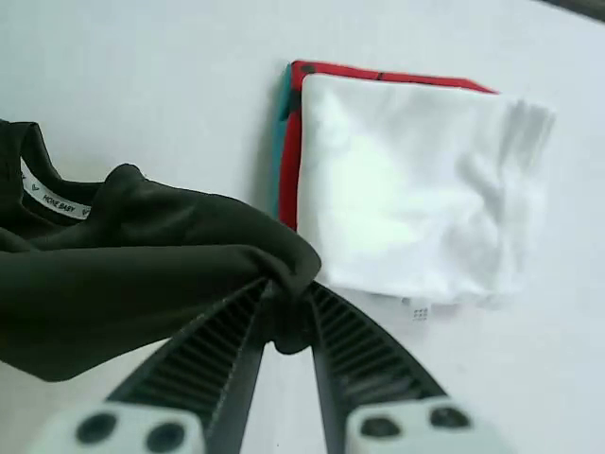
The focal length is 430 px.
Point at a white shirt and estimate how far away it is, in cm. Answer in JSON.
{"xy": [416, 190], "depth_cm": 25.7}
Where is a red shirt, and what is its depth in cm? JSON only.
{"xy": [292, 161], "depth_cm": 26.6}
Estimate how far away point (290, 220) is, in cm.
25.6
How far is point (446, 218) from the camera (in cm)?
25.2
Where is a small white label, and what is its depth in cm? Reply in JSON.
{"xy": [53, 201], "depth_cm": 23.3}
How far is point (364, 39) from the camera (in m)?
0.328
